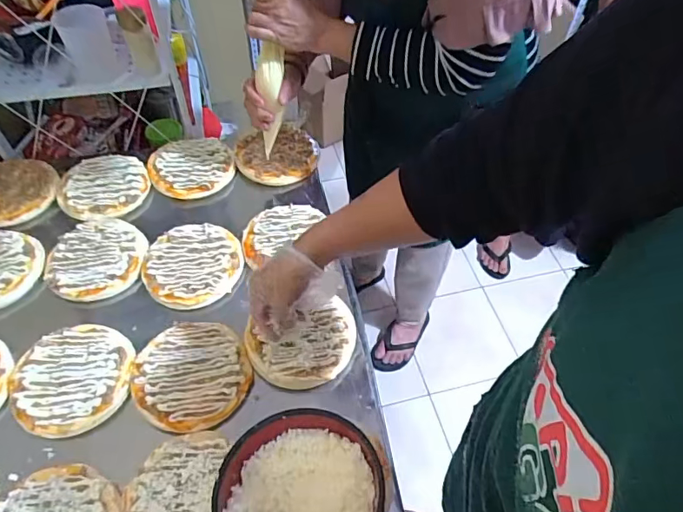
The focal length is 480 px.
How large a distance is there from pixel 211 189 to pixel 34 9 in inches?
18.81

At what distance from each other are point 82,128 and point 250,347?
2.201ft

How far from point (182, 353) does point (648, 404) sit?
56.2 centimetres

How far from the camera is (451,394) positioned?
55.69 inches

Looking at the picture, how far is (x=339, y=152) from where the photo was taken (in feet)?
6.539

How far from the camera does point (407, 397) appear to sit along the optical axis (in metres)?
1.398

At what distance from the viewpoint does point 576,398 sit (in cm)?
22.8

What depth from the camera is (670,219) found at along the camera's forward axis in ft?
0.685

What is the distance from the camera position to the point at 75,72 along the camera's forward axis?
817 millimetres

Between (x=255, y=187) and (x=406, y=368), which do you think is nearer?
(x=255, y=187)

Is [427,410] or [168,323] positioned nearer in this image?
[168,323]

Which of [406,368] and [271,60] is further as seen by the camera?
[406,368]

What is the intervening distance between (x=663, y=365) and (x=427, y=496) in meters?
1.178

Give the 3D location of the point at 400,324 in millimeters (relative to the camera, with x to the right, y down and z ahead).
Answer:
(177, 206, 1460)

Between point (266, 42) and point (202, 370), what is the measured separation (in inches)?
17.98

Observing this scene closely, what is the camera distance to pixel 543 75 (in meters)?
0.305

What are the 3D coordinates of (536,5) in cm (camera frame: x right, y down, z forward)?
(23.7, -30.5, 58.9)

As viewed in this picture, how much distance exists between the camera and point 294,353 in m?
0.637

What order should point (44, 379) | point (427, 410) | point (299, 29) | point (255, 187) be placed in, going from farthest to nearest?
1. point (427, 410)
2. point (255, 187)
3. point (299, 29)
4. point (44, 379)

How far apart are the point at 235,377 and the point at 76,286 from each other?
0.955 feet

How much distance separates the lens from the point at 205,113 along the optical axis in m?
1.615

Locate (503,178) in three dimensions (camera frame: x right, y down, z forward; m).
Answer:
(0.124, -0.059, 0.370)

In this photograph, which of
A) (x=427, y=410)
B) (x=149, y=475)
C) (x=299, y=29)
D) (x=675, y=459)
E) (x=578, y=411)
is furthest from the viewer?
(x=427, y=410)
